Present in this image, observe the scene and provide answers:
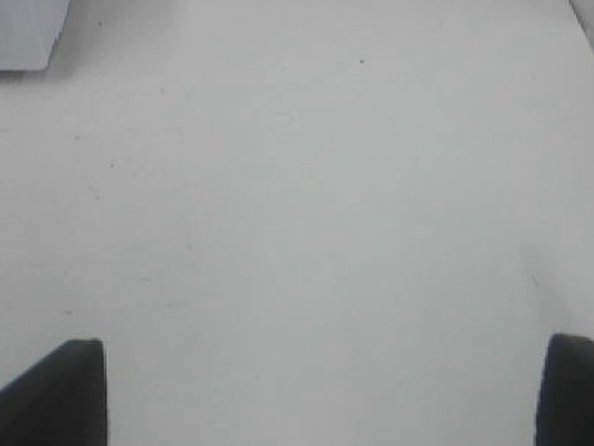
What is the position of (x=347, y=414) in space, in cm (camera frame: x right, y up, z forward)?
(2.5, -9.6, 37.5)

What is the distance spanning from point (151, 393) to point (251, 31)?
0.299 meters

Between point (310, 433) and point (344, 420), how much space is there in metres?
0.018

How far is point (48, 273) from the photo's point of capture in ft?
1.396

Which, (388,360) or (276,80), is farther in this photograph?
(276,80)

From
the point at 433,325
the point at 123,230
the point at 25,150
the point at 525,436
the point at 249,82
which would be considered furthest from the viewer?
the point at 249,82

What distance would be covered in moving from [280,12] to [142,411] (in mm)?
337

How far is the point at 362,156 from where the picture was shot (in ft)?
1.601

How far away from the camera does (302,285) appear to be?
42.3cm

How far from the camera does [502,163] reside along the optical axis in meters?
0.488

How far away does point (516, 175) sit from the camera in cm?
48.2

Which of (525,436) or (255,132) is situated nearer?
(525,436)

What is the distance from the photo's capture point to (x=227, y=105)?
1.685ft

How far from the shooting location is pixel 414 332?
15.97 inches

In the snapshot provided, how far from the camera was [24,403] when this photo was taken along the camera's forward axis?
0.095 metres

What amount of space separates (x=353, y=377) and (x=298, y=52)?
0.267 metres

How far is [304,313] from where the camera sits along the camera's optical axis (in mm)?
411

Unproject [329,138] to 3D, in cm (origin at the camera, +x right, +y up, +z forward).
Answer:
(2.2, 5.7, 49.7)

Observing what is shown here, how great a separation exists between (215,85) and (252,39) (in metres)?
0.058

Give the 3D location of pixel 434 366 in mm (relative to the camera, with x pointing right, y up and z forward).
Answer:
(73, -76, 393)

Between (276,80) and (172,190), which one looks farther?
(276,80)

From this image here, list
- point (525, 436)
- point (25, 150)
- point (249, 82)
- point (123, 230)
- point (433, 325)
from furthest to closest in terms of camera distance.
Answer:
point (249, 82) → point (25, 150) → point (123, 230) → point (433, 325) → point (525, 436)

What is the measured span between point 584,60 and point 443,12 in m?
0.116
